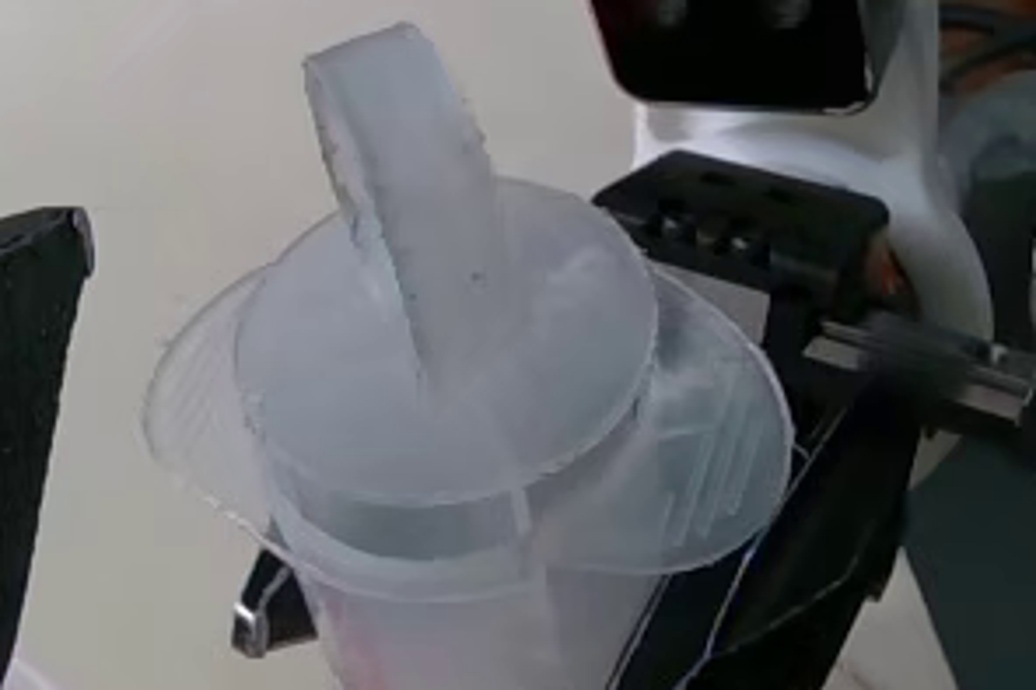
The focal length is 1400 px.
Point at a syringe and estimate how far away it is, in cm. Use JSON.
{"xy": [460, 408], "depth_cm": 12.4}
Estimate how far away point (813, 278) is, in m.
0.180
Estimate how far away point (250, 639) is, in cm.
18.9
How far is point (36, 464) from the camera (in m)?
0.092
